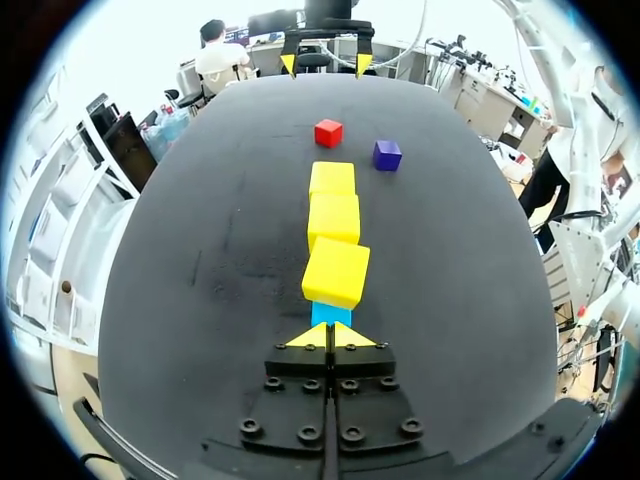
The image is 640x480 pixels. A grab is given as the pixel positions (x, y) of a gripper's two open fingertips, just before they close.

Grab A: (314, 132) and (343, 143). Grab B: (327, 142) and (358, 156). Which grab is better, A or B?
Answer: A

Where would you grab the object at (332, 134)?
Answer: [[308, 130], [344, 149]]

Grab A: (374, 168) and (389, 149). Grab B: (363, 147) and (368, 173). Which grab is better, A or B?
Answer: A

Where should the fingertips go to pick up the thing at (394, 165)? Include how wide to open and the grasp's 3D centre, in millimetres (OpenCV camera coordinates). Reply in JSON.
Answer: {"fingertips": [[367, 158], [402, 161]], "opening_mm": 52, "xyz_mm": [78, -119, 273]}

